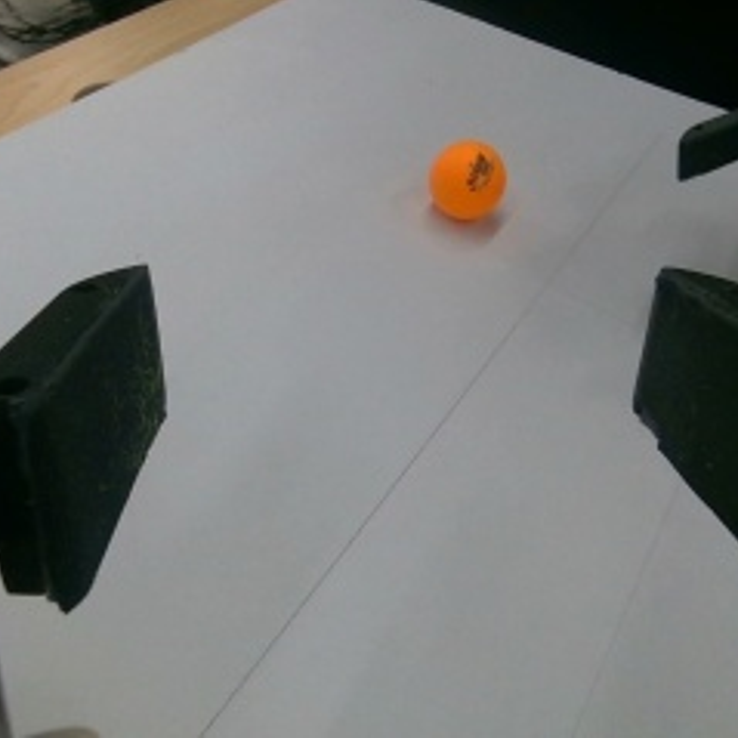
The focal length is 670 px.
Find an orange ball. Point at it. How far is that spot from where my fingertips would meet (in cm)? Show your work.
Where the fingertips would meet: at (387, 338), depth ≈ 10.8 cm
Orange ball: at (470, 174), depth ≈ 33.6 cm
Ahead = object depth - fingertip depth = 33.6 - 10.8 = 22.8 cm
Right of the fingertips ≈ 5.2 cm
Down from the fingertips ≈ -9.2 cm
Straight-line distance = √(ahead² + right² + down²) = √(22.8² + 5.2² + (-9.2)²) = 25.1 cm
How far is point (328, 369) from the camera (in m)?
0.291
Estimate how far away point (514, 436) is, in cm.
27.7
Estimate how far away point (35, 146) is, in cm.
37.1
